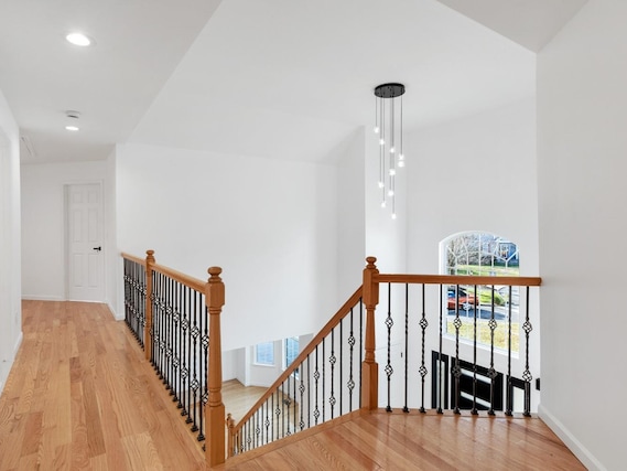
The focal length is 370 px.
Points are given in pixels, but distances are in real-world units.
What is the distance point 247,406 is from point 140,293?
17.9 feet

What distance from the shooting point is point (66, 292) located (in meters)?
6.18

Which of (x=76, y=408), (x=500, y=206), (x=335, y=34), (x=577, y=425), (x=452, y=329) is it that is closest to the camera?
(x=577, y=425)

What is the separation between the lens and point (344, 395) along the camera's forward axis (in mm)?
6259

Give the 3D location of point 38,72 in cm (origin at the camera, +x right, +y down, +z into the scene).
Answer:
(-203, -120, 267)

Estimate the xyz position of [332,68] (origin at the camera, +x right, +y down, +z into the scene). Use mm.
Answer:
(180, -1642, 3685)

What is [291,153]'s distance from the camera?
20.0 ft

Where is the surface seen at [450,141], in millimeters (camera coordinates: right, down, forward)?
(2007, -1382, 5576)

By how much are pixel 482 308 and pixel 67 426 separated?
5.15 metres

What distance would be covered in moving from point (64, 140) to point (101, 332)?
98.8 inches

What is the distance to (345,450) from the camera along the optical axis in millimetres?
2120

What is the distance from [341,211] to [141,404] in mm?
4650

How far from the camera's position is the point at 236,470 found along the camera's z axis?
1.94 meters

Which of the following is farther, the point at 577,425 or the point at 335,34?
the point at 335,34

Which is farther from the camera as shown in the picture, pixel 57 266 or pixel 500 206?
pixel 57 266

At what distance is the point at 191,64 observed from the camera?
11.7 feet

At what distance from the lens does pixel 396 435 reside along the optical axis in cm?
228

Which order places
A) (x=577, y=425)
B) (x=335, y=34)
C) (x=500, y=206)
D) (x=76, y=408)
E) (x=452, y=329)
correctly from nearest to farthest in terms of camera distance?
(x=577, y=425) < (x=76, y=408) < (x=335, y=34) < (x=500, y=206) < (x=452, y=329)

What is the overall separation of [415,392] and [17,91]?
6164 millimetres

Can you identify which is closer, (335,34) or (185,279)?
(185,279)

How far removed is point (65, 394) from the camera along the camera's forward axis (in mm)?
2696

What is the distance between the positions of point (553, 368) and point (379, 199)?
393cm

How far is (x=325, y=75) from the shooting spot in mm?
3849
